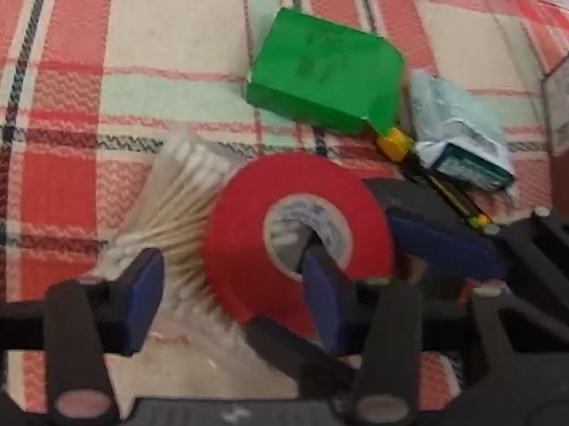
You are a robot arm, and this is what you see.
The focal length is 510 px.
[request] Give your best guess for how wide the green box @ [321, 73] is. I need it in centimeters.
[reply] Looks like 7.6 centimeters.
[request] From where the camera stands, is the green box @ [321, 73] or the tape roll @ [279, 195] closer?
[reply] the tape roll
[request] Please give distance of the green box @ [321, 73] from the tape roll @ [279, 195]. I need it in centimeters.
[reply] It's about 8.3 centimeters.
